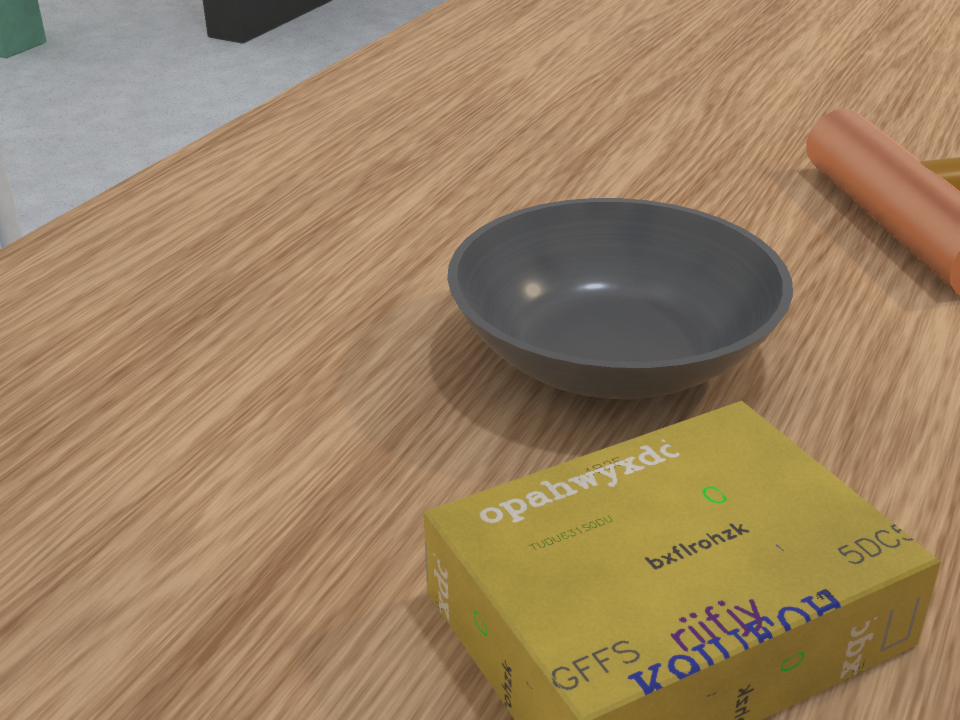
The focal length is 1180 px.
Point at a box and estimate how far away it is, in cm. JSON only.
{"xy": [676, 578], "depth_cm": 25.4}
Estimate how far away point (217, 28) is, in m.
2.840
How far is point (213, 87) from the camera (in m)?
2.589
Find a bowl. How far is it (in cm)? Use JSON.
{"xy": [619, 294], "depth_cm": 40.1}
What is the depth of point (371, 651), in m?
0.274
